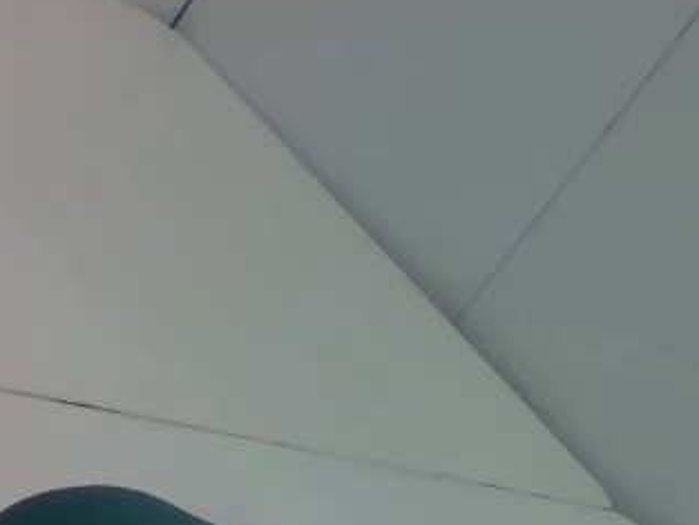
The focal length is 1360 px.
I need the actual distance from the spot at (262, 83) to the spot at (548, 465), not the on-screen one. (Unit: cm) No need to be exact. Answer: 44
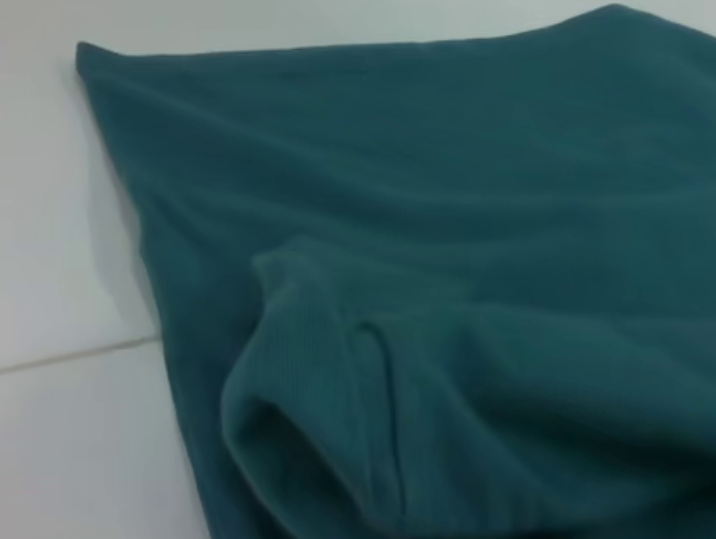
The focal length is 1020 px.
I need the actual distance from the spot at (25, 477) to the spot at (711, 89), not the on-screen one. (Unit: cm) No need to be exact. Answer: 34
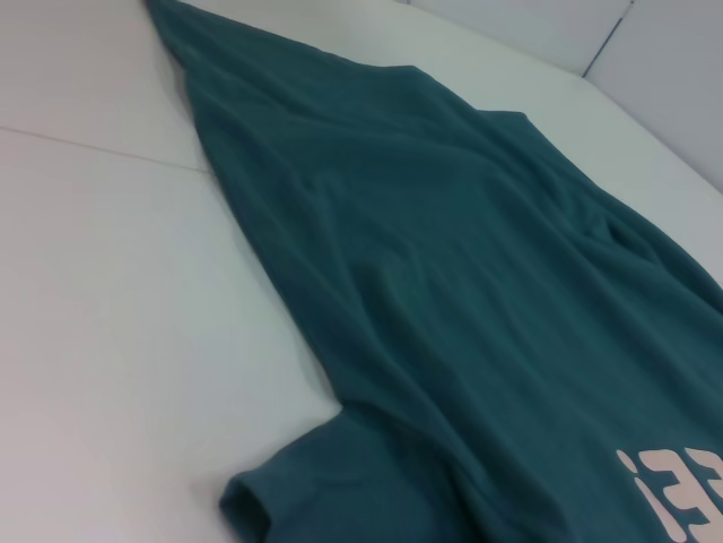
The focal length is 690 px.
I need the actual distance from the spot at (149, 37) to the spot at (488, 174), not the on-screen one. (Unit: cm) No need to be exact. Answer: 28
